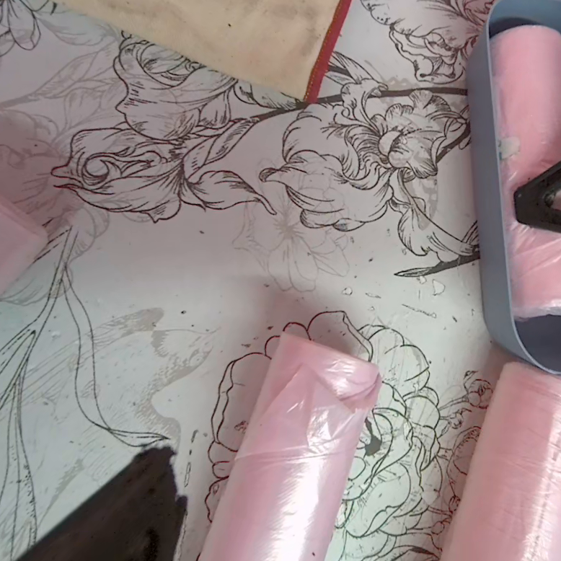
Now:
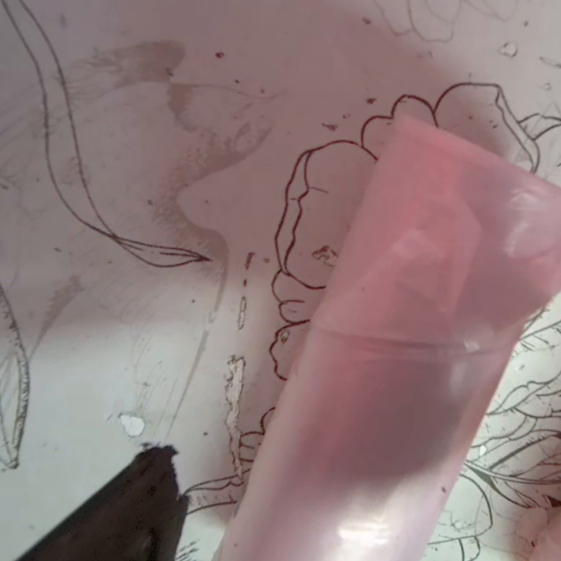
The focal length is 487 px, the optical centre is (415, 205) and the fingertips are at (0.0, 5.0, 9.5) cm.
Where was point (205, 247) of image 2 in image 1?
[166, 430]
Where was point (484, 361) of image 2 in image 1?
[330, 459]
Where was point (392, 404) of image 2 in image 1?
[278, 492]
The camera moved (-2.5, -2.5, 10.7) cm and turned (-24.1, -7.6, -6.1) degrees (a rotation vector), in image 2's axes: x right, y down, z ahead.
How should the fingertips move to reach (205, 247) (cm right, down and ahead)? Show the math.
Match in image 1: (166, 430)
Lens distortion: small, but non-square pixels can throw off triangulation
Depth by eye ≈ 12.5 cm
Right of the camera = (x − centre x) × depth / focal length = (205 − 415) × 12.5 / 487 = -5.4 cm
Down from the camera = (y − centre y) × depth / focal length = (247 − 205) × 12.5 / 487 = 1.1 cm
Offset = (right, down, depth) − fingertips = (-5.4, 1.1, 12.5) − (0.0, 5.0, 9.5) = (-5.4, -3.9, 3.0) cm
Between the fingers? no
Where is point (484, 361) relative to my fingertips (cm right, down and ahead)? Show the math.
Match in image 1: (330, 459)
Lens distortion: small, but non-square pixels can throw off triangulation
Depth by eye ≈ 9.9 cm
Right of the camera ≈ 1.4 cm
Down from the camera ≈ 3.0 cm
Offset = (right, down, depth) − fingertips = (1.4, 3.0, 9.9) − (0.0, 5.0, 9.5) = (1.4, -2.0, 0.4) cm
Between the fingers? maybe
